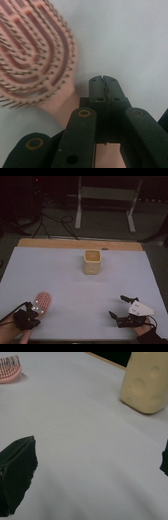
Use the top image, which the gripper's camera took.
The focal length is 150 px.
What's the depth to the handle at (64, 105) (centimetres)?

Its depth is about 10.1 centimeters.

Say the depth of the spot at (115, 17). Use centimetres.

Somewhere near 12.3 centimeters.

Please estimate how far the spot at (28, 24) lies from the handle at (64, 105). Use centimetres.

Approximately 5.6 centimeters.

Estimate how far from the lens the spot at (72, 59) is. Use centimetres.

9.9 centimeters or so.

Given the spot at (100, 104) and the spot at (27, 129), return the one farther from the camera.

The spot at (27, 129) is more distant.

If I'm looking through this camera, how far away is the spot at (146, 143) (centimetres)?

Around 5.3 centimeters.

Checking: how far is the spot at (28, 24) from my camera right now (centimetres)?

The spot at (28, 24) sits about 9.6 centimeters away.

